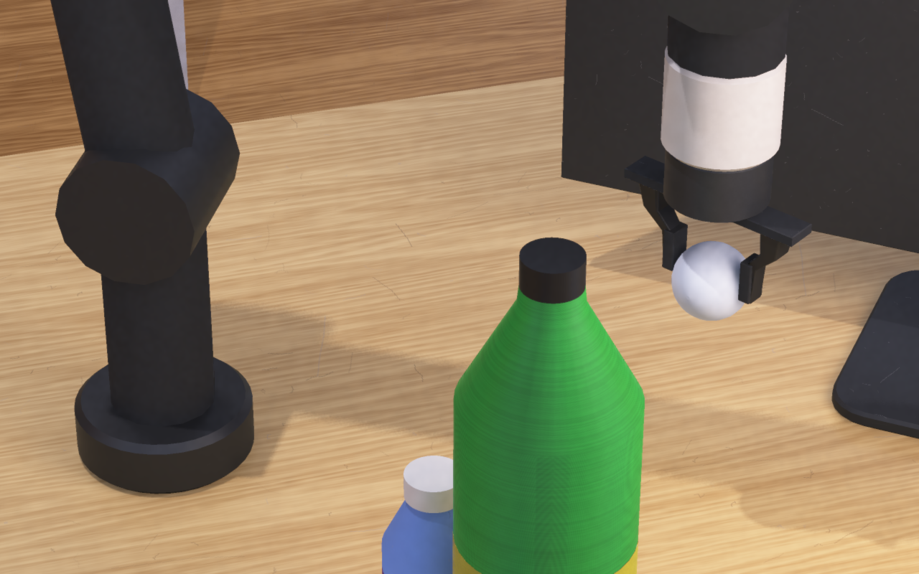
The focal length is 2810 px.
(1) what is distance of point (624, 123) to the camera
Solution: 5.6 feet
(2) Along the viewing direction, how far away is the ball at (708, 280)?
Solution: 4.9 feet
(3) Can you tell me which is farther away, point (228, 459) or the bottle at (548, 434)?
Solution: point (228, 459)
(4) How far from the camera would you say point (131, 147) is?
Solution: 4.9 feet
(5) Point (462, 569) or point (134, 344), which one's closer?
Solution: point (462, 569)
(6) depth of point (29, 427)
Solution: 5.5 feet
